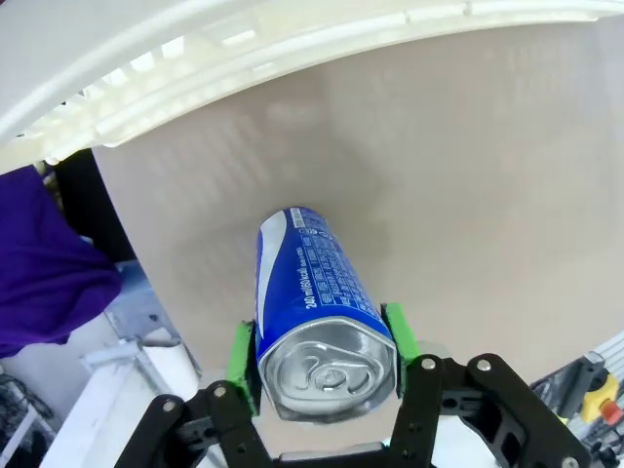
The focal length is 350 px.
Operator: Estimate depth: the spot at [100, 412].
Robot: 104.6 cm
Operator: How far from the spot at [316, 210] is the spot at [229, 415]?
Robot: 16.4 cm
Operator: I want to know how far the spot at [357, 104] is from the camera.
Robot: 21.3 cm
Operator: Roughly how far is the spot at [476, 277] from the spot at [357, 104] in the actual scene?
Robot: 16.1 cm
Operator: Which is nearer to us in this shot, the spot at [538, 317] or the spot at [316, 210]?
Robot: the spot at [316, 210]
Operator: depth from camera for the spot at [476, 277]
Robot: 26.0 cm
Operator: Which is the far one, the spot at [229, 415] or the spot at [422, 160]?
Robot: the spot at [422, 160]
